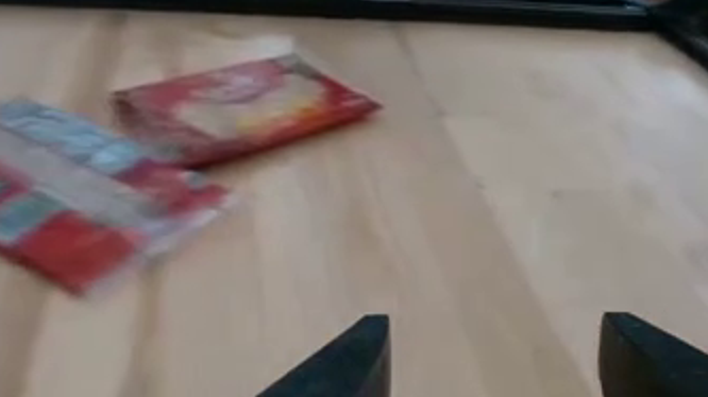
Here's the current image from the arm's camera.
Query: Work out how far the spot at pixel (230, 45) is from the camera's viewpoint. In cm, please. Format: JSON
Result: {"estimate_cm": 58.0}
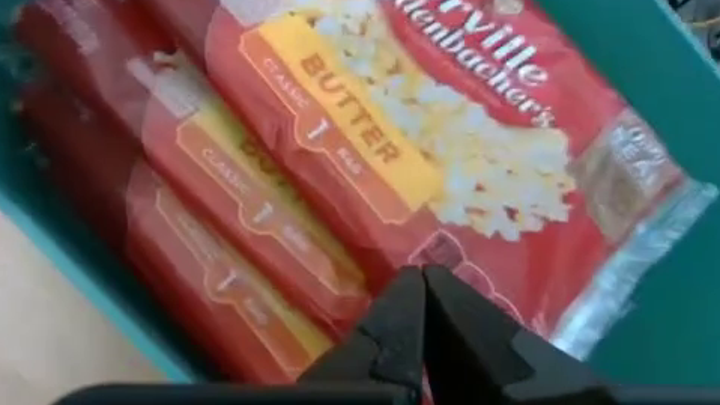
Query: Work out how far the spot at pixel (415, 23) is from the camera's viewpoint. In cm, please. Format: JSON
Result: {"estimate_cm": 12.8}
